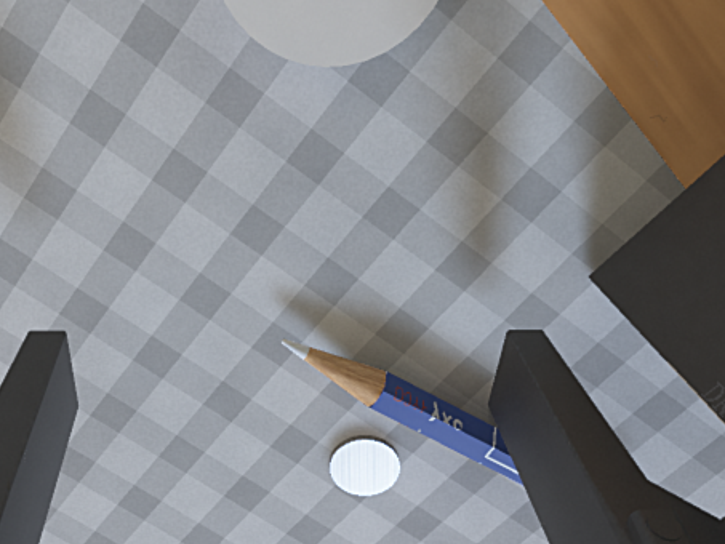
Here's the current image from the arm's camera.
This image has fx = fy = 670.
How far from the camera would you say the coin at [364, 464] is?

~7.0 inches

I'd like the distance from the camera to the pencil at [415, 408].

~6.4 inches

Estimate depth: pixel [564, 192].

~6.0 inches

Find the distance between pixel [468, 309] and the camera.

~6.4 inches

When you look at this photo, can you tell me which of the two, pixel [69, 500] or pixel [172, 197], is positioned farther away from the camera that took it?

pixel [69, 500]

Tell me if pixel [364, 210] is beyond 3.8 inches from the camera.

yep

